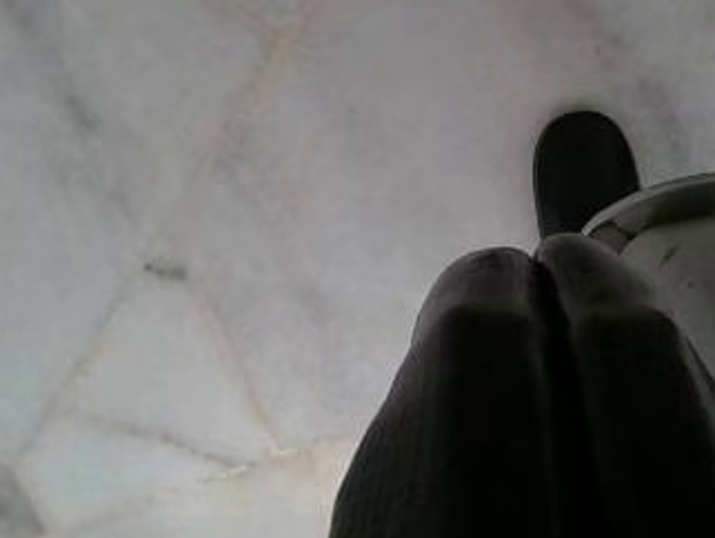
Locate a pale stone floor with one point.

x=83, y=132

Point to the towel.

Not in this picture.

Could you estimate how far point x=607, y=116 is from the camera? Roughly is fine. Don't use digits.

Sixty-one centimetres.

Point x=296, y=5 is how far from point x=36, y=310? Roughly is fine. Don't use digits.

Thirty centimetres.

